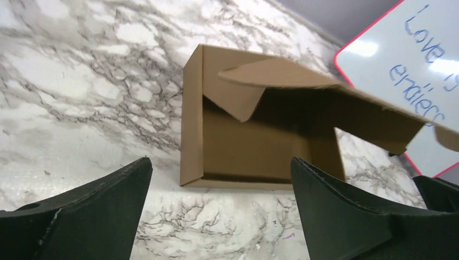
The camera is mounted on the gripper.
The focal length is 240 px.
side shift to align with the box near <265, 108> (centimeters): right by 7.0
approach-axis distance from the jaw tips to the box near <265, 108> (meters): 0.226
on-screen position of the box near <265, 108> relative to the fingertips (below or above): above
